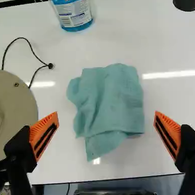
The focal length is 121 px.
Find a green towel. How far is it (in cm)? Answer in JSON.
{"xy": [108, 95], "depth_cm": 27.8}
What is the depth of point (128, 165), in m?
0.264
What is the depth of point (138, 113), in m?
0.290
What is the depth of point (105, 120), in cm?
24.7
